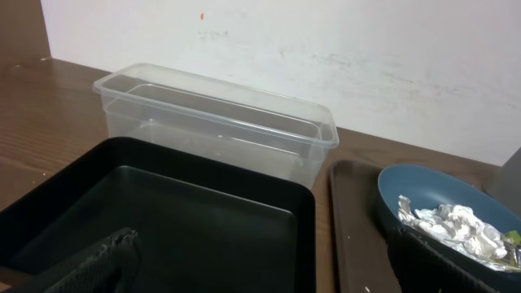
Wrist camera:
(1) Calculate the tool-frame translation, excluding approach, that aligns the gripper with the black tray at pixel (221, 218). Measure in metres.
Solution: left: 0.048 metres, down: 0.142 metres
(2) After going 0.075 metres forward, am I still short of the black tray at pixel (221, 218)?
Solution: yes
